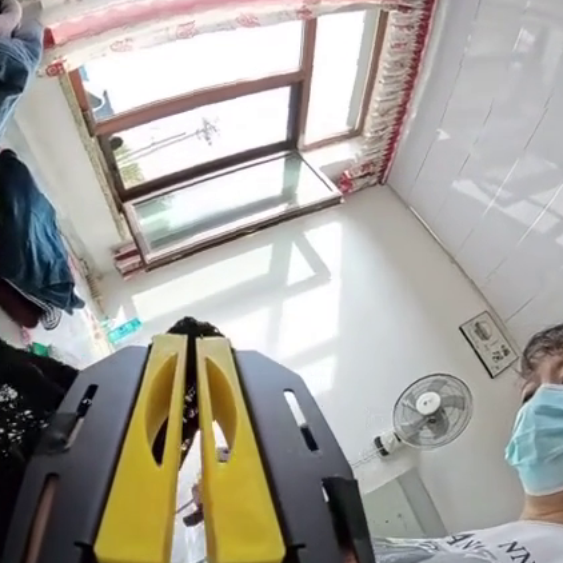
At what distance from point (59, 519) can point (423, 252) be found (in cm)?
310.9

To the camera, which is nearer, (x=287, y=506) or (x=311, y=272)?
(x=287, y=506)

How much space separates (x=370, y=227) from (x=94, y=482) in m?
3.081

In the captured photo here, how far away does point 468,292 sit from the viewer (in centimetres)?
275.8

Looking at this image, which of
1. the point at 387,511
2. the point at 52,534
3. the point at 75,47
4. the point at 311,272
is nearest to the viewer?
the point at 52,534

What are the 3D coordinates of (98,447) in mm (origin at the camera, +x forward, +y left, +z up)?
(69, 39, -36)

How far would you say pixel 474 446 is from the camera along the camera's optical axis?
212.9cm

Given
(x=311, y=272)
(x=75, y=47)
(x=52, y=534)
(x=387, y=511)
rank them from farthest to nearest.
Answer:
(x=311, y=272) → (x=387, y=511) → (x=75, y=47) → (x=52, y=534)

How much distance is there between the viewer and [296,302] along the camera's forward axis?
2.565m

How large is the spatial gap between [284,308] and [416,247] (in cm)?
122.1

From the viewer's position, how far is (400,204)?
3195 millimetres

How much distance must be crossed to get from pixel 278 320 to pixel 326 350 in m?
0.366

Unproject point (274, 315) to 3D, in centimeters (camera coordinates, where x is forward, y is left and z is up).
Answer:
(249.3, 4.6, -22.0)

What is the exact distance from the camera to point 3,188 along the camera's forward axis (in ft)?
2.042

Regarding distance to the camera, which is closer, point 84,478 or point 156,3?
point 84,478

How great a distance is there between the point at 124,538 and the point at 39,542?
0.017m

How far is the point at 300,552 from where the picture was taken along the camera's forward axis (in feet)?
0.191

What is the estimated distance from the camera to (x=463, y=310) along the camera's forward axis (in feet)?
8.761

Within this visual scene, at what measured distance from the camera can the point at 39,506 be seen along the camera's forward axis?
0.054 metres

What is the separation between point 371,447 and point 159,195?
216.7 cm

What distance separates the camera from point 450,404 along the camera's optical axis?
1913 mm

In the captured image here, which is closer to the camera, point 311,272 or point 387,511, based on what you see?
point 387,511

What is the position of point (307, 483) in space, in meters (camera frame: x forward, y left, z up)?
(0.073, -0.007, -0.042)
